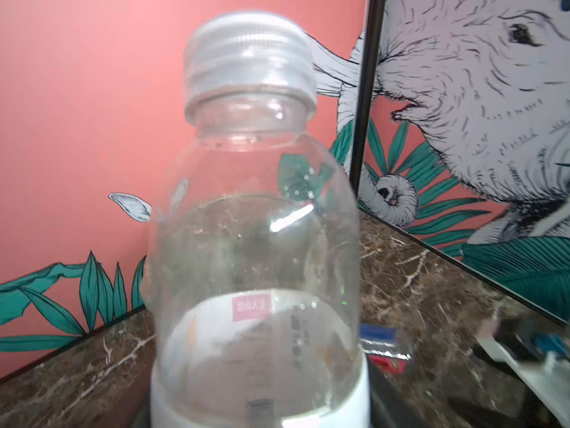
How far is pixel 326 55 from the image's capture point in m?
0.656

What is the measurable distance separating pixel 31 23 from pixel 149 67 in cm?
16.8

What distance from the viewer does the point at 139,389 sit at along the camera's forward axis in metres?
0.078

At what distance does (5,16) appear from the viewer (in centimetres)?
29.8

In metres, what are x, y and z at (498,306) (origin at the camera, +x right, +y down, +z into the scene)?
(0.464, 0.188, 0.590)

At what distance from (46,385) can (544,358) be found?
2.637 ft

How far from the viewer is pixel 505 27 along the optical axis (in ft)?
1.639

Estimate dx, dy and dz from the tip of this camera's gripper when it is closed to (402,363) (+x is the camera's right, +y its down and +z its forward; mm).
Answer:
(222, 206, 377)

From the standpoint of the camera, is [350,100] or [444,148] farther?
[350,100]

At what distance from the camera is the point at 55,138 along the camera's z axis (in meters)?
0.384

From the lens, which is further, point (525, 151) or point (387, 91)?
point (387, 91)

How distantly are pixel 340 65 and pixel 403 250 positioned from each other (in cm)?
52.3

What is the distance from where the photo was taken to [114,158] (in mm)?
451

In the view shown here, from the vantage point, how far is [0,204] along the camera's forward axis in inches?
14.60

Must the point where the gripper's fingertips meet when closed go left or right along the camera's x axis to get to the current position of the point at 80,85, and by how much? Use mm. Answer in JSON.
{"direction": "left", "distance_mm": 347}

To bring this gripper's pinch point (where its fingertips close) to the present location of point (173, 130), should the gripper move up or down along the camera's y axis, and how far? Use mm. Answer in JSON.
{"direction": "up", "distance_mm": 219}

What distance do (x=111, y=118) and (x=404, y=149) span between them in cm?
76.2

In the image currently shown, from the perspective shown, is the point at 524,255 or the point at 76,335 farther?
the point at 524,255

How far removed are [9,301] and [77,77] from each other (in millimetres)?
441

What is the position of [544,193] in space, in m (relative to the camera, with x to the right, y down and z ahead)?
(0.527, -0.040, 0.554)

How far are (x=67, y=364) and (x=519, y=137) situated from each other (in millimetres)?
1062

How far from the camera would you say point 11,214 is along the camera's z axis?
385mm

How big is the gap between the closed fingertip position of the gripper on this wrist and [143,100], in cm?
51.2

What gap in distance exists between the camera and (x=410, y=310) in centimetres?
58.3

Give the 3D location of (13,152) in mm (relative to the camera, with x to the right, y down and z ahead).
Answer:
(-462, -97, 356)

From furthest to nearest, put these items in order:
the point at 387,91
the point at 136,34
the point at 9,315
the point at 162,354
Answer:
the point at 387,91, the point at 9,315, the point at 136,34, the point at 162,354

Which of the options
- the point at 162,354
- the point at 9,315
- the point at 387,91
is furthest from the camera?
the point at 387,91
